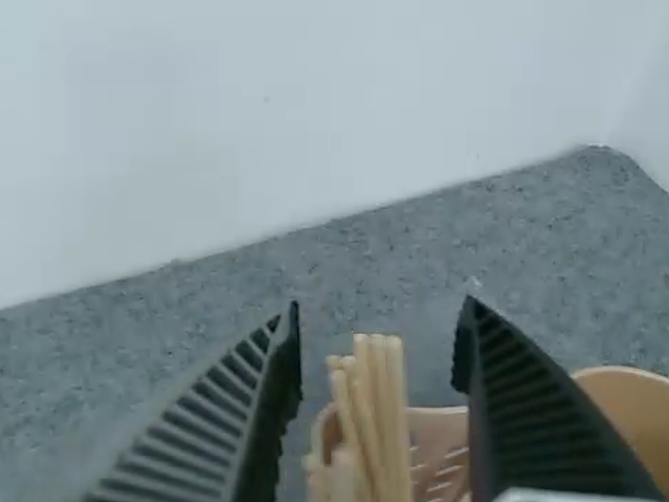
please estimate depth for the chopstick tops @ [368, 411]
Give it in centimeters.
22
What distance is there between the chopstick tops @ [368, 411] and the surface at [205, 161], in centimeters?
27
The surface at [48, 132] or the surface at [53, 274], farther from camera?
surface at [53, 274]
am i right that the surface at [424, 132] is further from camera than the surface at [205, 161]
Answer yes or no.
yes
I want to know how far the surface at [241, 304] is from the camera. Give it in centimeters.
47
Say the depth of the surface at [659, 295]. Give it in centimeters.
54
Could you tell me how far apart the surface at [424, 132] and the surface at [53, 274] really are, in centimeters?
31
